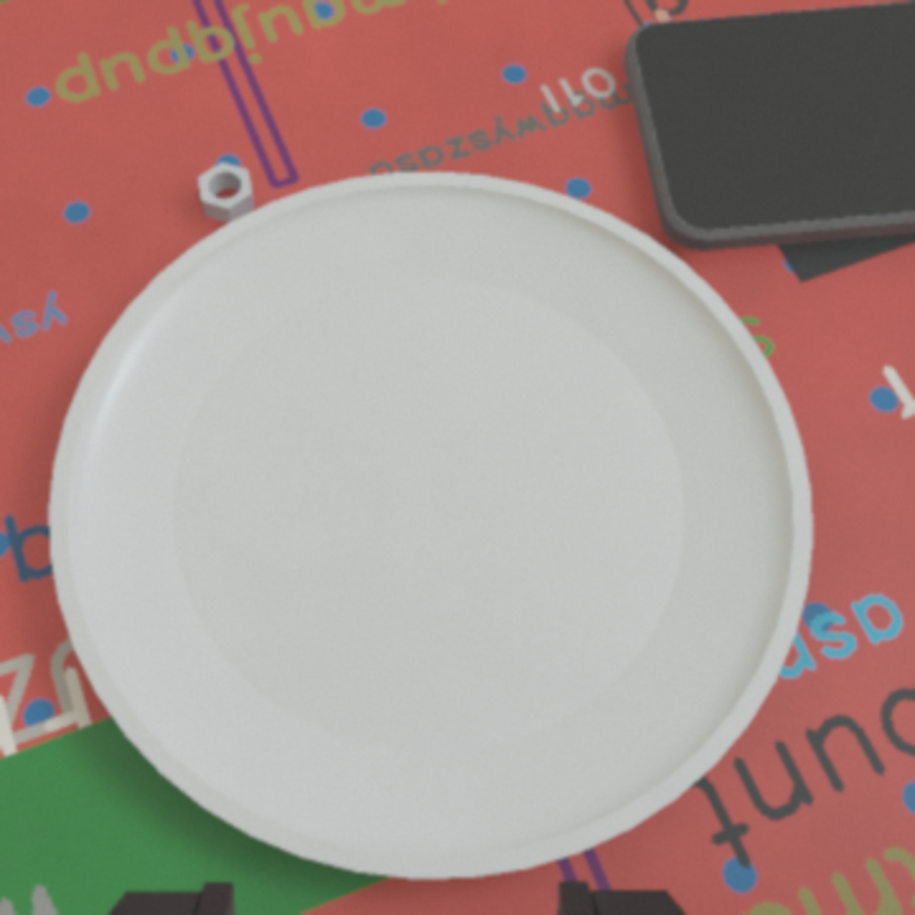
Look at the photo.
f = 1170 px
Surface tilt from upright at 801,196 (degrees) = 90
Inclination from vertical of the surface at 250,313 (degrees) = 75
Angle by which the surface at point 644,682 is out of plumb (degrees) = 75
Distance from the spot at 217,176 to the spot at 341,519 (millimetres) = 101
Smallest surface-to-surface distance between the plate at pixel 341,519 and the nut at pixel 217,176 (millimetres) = 10
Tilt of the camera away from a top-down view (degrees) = 24
